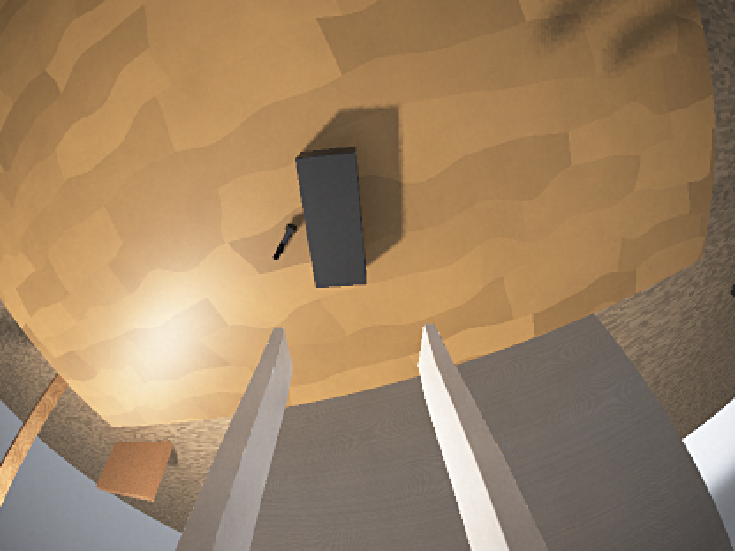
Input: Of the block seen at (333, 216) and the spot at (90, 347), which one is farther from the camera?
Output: the spot at (90, 347)
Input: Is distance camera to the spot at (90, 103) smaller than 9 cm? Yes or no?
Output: no
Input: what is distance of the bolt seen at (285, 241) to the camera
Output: roughly 23.3 cm
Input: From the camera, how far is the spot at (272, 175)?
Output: roughly 21.4 cm
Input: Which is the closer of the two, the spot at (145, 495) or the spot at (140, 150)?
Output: the spot at (140, 150)
